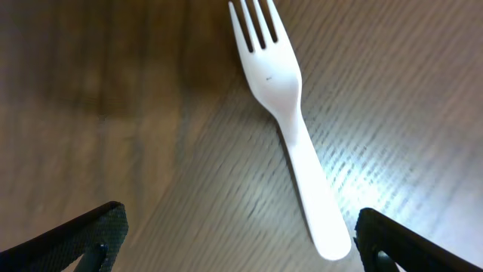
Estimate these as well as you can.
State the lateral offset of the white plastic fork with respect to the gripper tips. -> Roughly 1.4 centimetres to the right for the white plastic fork.
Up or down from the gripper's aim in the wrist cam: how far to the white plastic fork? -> That's 5.3 centimetres up, gripper frame.
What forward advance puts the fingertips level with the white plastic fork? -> 5.0 centimetres along the approach axis.
